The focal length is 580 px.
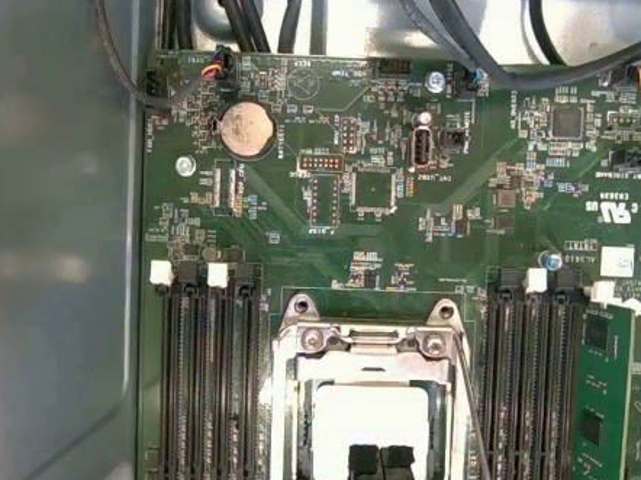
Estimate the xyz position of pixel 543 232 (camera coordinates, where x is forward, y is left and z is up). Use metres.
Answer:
(0.219, -0.086, 0.003)

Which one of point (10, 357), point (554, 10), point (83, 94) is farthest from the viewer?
point (554, 10)

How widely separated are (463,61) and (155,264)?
0.411 feet

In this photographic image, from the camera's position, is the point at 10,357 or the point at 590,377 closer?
the point at 10,357

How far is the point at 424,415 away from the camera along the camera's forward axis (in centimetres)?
21.5

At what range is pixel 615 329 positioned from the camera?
192 millimetres

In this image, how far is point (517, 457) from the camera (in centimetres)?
21.8

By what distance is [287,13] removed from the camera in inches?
9.24

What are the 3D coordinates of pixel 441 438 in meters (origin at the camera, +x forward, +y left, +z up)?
(0.217, -0.046, -0.076)

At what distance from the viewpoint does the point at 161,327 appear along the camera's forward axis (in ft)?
0.736

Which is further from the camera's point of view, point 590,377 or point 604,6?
point 604,6

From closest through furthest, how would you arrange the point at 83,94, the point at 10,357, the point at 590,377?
1. the point at 10,357
2. the point at 83,94
3. the point at 590,377

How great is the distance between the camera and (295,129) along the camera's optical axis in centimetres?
22.2

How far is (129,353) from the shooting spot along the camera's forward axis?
220 mm

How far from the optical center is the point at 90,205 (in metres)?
0.188

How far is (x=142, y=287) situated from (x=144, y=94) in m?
0.073

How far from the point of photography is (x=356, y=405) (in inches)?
8.46

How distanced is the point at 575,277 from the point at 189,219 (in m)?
0.151

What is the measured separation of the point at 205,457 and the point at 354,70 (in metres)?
0.161

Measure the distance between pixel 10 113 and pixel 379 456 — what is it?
0.411ft

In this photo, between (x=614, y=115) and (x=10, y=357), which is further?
(x=614, y=115)

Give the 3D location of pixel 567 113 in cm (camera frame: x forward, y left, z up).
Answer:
(21.7, -9.5, 4.9)

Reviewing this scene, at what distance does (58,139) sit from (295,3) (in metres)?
0.116
